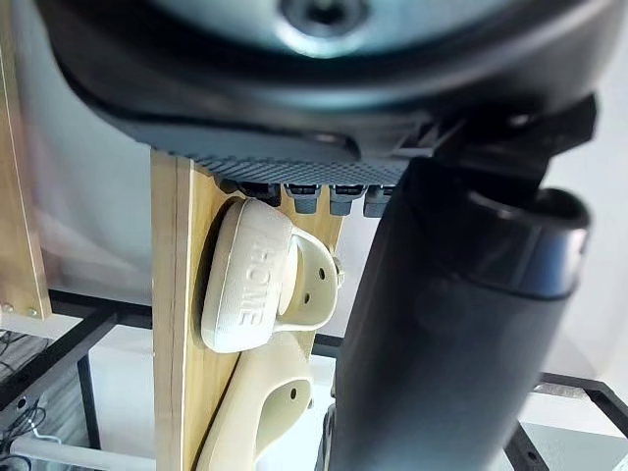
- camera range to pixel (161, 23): 1.6 inches.
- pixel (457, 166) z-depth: 2.0 inches.
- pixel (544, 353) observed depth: 1.9 inches.
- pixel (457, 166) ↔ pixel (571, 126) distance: 0.7 inches.
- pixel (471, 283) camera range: 1.7 inches.
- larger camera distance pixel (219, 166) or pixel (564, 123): Pixel (219, 166).
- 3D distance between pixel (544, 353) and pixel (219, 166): 3.0 inches.
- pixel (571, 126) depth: 1.8 inches.
